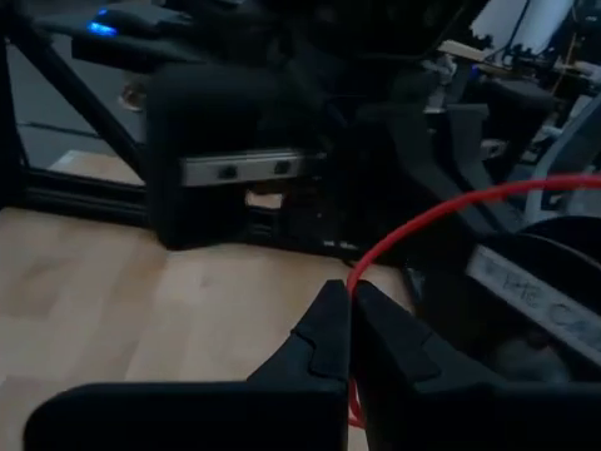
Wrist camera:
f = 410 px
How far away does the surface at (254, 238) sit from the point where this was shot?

0.538 meters

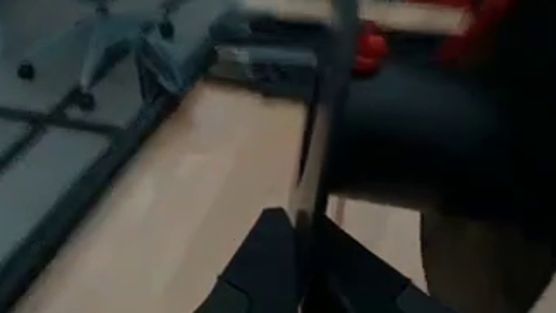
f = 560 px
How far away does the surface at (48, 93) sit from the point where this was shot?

2.032 meters

